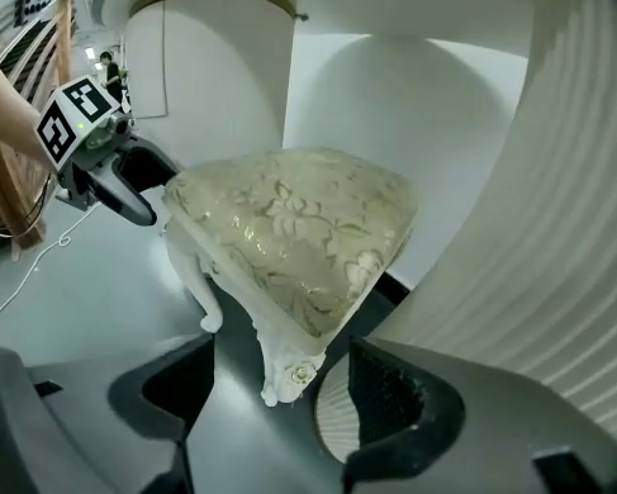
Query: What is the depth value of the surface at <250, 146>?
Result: I'd estimate 37.3 cm.
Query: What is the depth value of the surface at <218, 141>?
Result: I'd estimate 32.8 cm.
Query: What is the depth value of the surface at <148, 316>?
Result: I'd estimate 41.7 cm.
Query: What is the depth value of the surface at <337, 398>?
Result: I'd estimate 30.8 cm.
